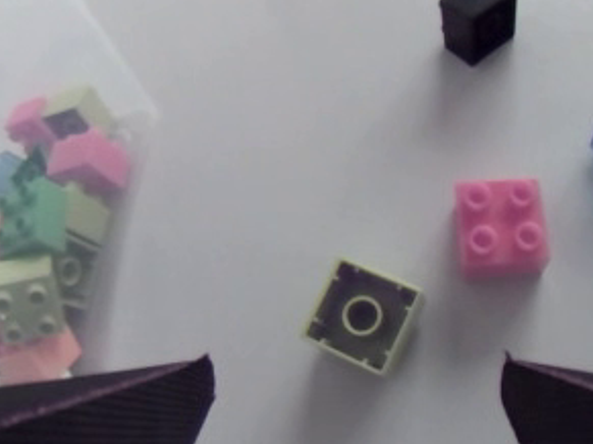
Hey, how wide's the pink brick near (500, 204)?
Options: 52 millimeters | 89 millimeters | 31 millimeters
Answer: 31 millimeters
